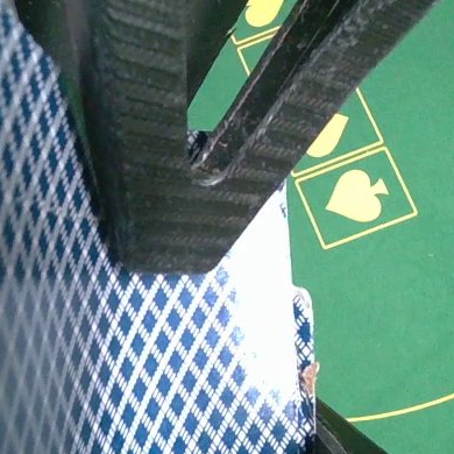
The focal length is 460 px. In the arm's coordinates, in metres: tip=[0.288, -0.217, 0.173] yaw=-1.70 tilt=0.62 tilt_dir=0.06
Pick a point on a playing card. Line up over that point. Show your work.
Playing card: at (141, 401)
Spot straight below the gripper: (178, 422)
Gap right in the image ≈ -0.001 m
Gap up in the image ≈ 0.009 m
Image right, in the arm's axes = (cos(yaw), sin(yaw)) = (cos(-1.70), sin(-1.70)) = (-0.129, -0.992)
Image up, in the arm's axes = (-sin(yaw), cos(yaw)) = (0.992, -0.129)
Move = gap right · image right + gap up · image up = -0.001 · (-0.129, -0.992) + 0.009 · (0.992, -0.129) = (0.009, 0.000) m
Target = tip + move = (0.288, -0.217) + (0.009, 0.000) = (0.297, -0.217) m
Distance to move = √(0.009² + 0.000²) = 0.009 m
Lined up before moving (within 0.02 m)? 0.009 < 0.02, so yes
